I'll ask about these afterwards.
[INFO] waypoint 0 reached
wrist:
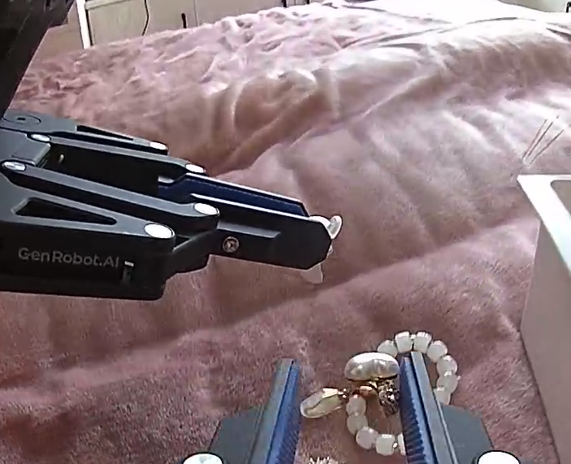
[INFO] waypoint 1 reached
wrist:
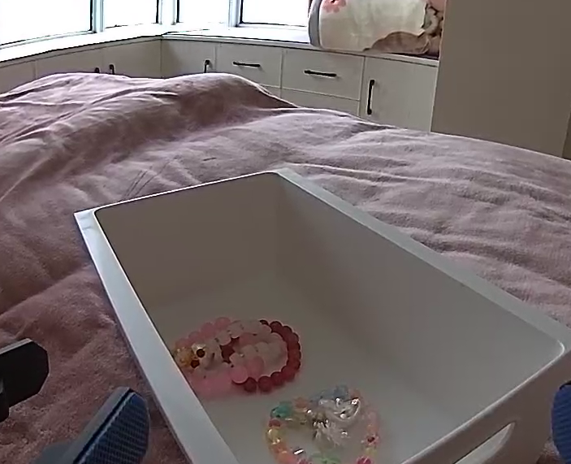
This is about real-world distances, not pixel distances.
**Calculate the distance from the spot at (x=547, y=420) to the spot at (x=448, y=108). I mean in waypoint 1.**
1209 millimeters

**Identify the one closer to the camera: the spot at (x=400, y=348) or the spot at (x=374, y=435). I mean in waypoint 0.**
the spot at (x=374, y=435)

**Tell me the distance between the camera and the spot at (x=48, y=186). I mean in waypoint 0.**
132 millimeters

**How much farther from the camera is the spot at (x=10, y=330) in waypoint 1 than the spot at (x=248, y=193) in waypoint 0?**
169 millimeters

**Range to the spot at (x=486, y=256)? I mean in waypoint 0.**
301 millimeters

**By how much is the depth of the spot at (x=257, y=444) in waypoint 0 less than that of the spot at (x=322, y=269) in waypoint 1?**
296 millimeters

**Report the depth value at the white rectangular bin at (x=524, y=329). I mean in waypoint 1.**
225 millimeters

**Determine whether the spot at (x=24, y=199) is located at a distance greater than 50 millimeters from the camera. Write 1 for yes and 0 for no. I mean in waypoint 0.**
1

